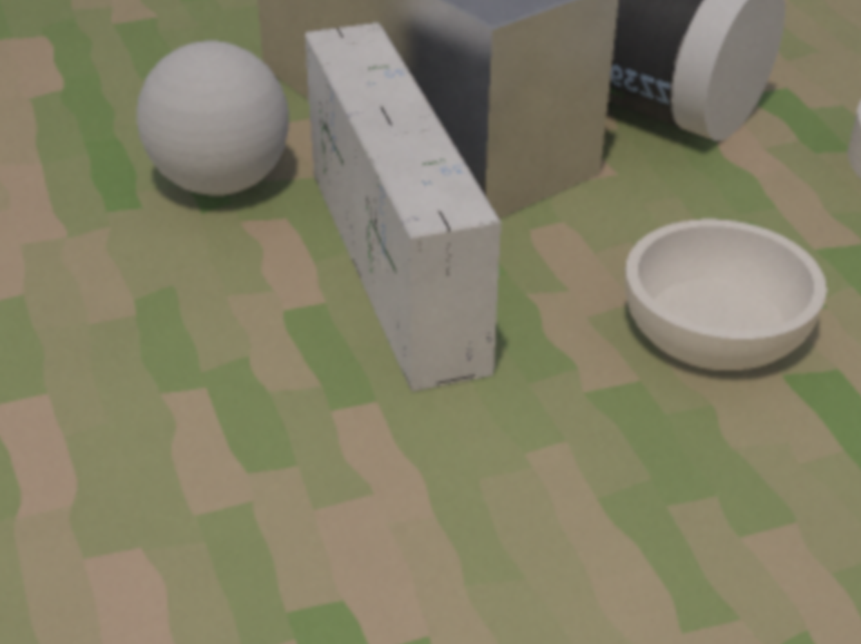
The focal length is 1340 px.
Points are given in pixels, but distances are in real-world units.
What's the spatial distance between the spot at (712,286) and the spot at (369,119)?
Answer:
5.3 inches
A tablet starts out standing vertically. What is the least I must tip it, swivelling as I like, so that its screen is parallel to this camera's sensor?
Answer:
39°
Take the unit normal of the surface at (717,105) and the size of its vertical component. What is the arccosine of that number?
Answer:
90°
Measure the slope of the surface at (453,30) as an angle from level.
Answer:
90°
